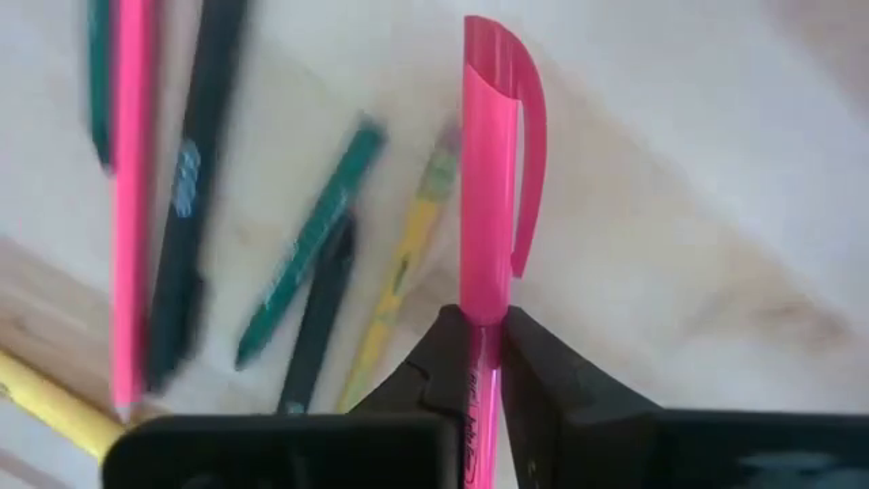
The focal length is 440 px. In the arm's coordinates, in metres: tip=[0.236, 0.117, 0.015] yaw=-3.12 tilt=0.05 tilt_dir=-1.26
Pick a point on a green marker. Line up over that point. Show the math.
Green marker: at (306, 245)
Going straight down, the gripper lands at: (471, 276)
Gap right in the image ≈ -0.051 m
Gap up in the image ≈ 0.011 m
Image right, in the arm's axes = (cos(yaw), sin(yaw)) = (cos(-3.12), sin(-3.12)) = (-1.000, -0.022)
Image up, in the arm's axes = (-sin(yaw), cos(yaw)) = (0.022, -1.000)
Move = gap right × image right + gap up × image up = -0.051 × (-1.000, -0.022) + 0.011 × (0.022, -1.000) = (0.051, -0.010) m
Target = tip + move = (0.236, 0.117) + (0.051, -0.010) = (0.287, 0.107) m
Length of the move = √(0.051² + (-0.010)²) = 0.052 m
Lined up to begin with (within 0.02 m)? 0.052 ≥ 0.02, so no
